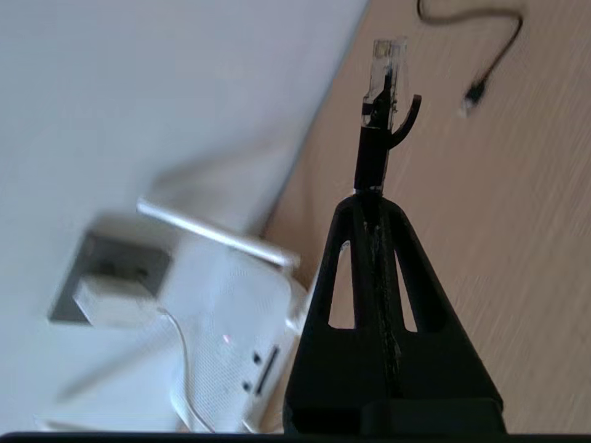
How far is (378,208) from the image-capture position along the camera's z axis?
115 mm

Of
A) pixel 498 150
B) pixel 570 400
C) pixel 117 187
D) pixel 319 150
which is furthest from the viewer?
pixel 319 150

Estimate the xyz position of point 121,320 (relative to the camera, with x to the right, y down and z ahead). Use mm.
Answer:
(-162, 93, 391)

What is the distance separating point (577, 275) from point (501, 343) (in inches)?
2.88

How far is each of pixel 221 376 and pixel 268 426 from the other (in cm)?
7.0

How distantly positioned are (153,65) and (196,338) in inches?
11.44

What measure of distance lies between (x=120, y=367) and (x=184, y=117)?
0.271 metres

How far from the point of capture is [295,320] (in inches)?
15.45

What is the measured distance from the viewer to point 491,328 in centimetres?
29.5

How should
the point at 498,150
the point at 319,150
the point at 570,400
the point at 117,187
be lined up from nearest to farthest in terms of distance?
the point at 570,400
the point at 498,150
the point at 117,187
the point at 319,150

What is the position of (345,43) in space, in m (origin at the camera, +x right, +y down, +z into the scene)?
(0.061, -0.215, 0.486)

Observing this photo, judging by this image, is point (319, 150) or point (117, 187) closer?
point (117, 187)

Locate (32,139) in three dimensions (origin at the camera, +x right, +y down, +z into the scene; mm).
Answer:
(-205, -64, 337)

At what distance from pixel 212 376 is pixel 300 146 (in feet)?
0.918

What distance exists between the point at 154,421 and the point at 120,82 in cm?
38.8

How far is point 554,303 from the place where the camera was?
0.887ft

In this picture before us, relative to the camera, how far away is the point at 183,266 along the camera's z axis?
1.472 ft

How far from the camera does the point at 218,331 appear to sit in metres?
0.447

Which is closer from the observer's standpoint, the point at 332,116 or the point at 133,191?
the point at 133,191

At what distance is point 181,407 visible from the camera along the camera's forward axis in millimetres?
466

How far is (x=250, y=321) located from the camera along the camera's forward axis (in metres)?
0.417

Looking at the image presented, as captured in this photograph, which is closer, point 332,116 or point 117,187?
point 117,187

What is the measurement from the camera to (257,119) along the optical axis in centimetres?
44.8
